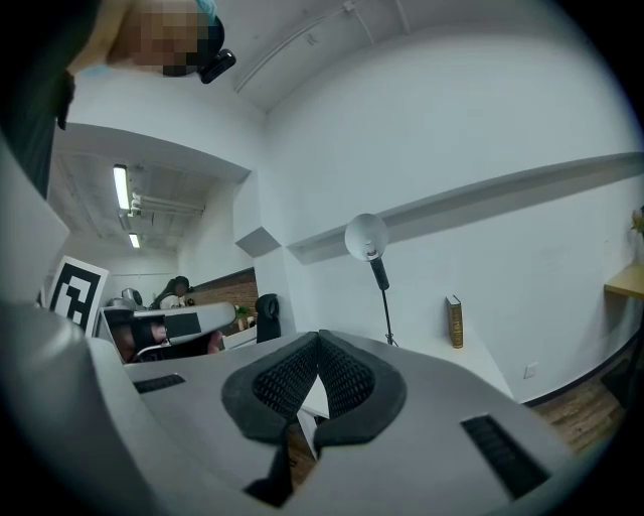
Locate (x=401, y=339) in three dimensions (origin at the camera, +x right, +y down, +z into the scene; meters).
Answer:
(0.488, 0.499, 0.787)

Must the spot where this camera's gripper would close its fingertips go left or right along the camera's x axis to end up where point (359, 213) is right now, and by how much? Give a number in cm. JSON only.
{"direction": "right", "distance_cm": 21.8}

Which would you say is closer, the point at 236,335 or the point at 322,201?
the point at 322,201

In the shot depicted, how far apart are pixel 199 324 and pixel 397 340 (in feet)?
3.292

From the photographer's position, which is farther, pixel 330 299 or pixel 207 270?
pixel 207 270

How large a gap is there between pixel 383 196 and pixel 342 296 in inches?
26.91

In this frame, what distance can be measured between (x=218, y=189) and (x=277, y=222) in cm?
200.1

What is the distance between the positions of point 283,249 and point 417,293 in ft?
3.045

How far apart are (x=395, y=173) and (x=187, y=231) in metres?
5.020

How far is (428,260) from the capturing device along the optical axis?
744 mm

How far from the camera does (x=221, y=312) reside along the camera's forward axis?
13.6 cm

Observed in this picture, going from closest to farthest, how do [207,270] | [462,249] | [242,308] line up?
1. [462,249]
2. [242,308]
3. [207,270]

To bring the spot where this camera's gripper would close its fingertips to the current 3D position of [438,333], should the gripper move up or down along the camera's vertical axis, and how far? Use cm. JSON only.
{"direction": "down", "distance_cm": 37.8}

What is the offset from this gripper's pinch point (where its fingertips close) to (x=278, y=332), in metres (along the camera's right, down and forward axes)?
(-0.253, 0.406, 0.741)

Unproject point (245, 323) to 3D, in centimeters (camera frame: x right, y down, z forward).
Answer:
(-87.8, 76.8, 156.4)

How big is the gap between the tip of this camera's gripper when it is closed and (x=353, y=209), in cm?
80.4

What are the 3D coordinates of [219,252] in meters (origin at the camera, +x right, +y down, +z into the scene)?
(-1.443, -0.057, 1.931)

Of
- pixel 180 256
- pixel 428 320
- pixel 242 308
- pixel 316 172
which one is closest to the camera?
pixel 428 320

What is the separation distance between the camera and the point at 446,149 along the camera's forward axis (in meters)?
0.536

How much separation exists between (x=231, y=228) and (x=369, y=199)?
1702mm

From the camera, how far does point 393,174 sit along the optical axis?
0.695 meters

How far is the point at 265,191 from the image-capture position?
1.084 meters

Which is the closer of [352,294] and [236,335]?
[352,294]

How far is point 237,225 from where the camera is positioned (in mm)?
1179

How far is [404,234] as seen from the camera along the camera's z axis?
0.824m

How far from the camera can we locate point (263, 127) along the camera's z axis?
4.347 ft

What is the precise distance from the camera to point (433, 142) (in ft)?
1.865
